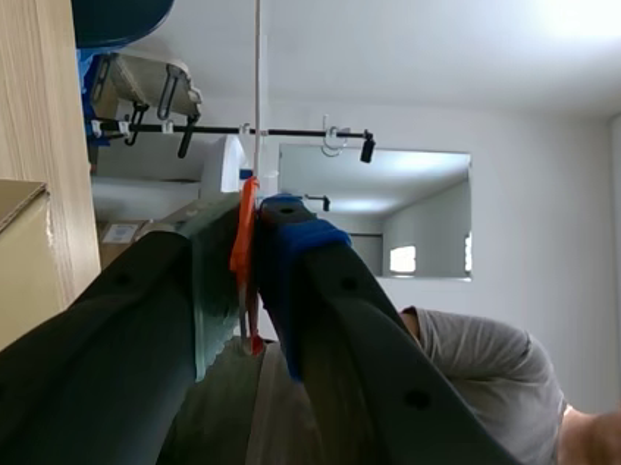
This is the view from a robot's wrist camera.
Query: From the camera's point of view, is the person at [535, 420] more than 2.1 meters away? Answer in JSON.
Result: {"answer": false}
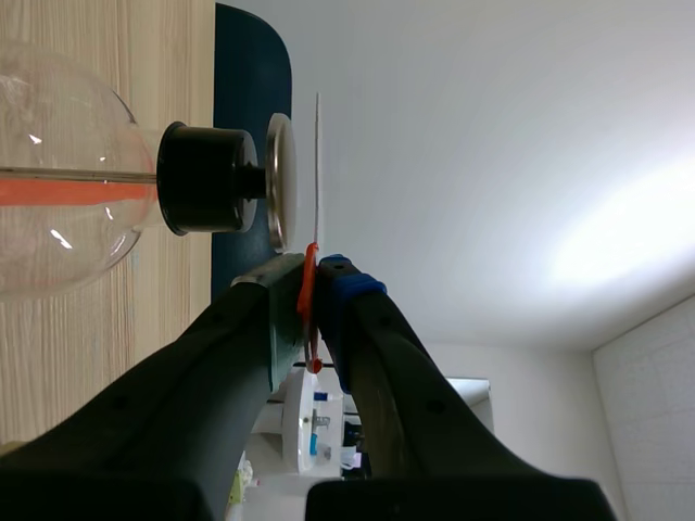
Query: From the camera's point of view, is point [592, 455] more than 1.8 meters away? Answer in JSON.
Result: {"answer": true}
